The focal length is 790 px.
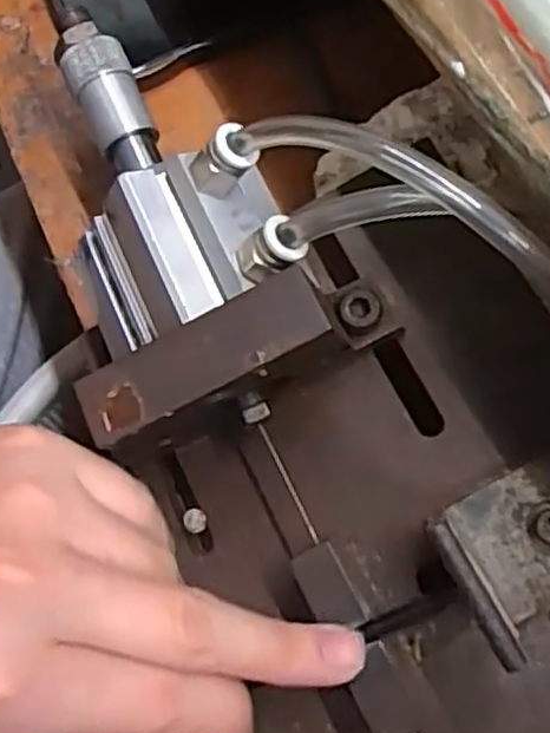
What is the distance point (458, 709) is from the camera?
260 mm

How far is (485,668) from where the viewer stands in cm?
26.0

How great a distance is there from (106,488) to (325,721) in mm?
105

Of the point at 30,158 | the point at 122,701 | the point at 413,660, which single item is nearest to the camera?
the point at 122,701

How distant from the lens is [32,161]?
32.8cm

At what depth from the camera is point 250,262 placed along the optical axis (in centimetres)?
22.1

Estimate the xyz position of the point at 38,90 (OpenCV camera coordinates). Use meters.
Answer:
(-0.108, -0.125, 0.338)

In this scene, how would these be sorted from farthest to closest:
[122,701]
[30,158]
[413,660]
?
[30,158] > [413,660] > [122,701]

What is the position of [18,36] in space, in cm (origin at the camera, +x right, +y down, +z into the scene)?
(-12.0, -15.4, 34.2)

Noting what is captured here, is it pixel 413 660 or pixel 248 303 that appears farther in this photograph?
pixel 413 660

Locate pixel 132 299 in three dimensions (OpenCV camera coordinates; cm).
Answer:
(-4.5, -2.1, 24.6)

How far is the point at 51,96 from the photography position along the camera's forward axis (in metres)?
0.338

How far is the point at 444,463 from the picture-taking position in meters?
0.266

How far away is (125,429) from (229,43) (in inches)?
8.13

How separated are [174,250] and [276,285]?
0.034m

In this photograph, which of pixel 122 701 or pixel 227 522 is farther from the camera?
pixel 227 522

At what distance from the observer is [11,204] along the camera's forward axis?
504 mm

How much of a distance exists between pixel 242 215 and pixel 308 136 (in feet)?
0.130

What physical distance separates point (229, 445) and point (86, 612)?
9.7 centimetres

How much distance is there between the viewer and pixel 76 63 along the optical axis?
26.0 cm

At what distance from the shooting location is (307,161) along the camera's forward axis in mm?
245

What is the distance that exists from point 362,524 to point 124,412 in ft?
0.305

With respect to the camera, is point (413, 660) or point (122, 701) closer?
point (122, 701)
